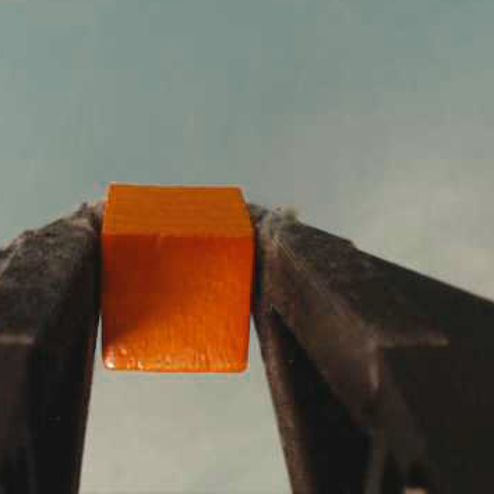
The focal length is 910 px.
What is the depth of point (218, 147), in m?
0.318
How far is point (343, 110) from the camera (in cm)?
31.3
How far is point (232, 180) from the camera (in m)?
0.321
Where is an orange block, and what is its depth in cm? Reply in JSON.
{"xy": [176, 243], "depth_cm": 12.4}
